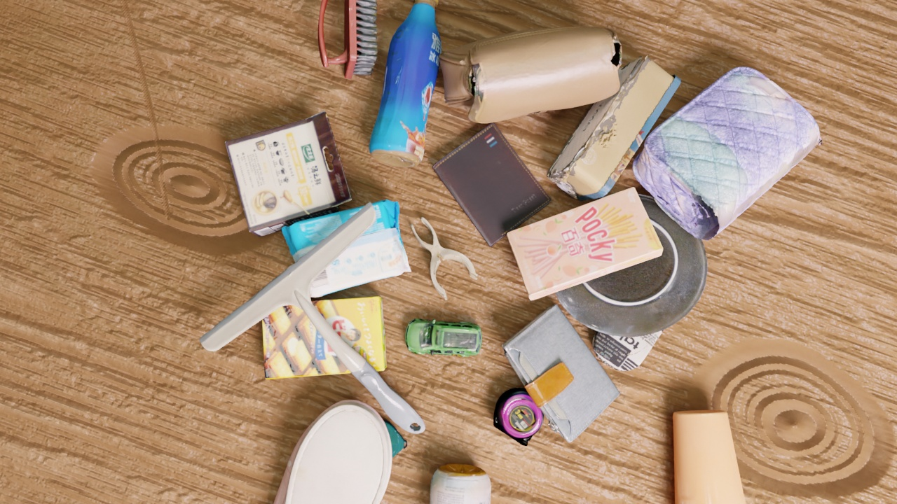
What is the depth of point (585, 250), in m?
0.723
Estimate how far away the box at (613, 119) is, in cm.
75.6
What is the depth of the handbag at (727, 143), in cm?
74.7
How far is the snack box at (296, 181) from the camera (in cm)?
76.0
